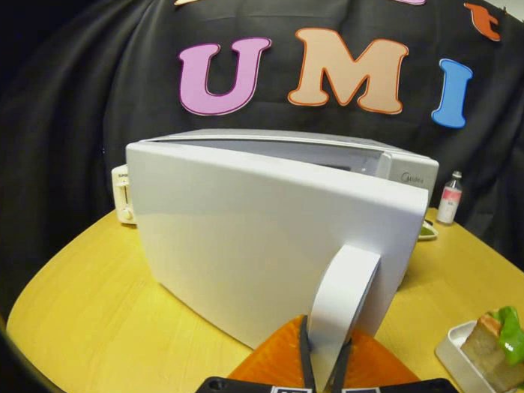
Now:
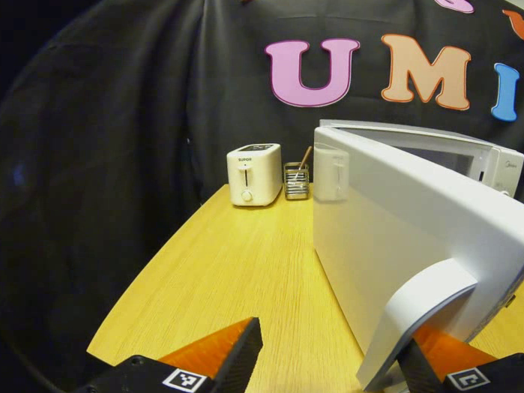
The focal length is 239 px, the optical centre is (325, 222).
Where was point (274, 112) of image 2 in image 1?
[181, 122]
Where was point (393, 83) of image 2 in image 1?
[304, 84]
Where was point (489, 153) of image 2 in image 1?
[378, 162]
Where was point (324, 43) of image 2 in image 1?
[234, 44]
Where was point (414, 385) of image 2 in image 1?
on the gripper
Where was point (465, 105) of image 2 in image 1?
[396, 108]
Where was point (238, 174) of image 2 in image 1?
[119, 191]
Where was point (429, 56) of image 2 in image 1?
[353, 51]
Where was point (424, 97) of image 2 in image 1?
[342, 99]
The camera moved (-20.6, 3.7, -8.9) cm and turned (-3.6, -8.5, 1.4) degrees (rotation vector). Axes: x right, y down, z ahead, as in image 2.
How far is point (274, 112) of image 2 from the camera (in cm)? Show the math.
Same point in image 1: (181, 122)
Lens distortion: too large to triangulate
Depth by eye ≈ 70.2 cm
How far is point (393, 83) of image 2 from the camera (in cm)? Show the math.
Same point in image 1: (304, 84)
Lens distortion: too large to triangulate
Depth by eye ≈ 63.5 cm
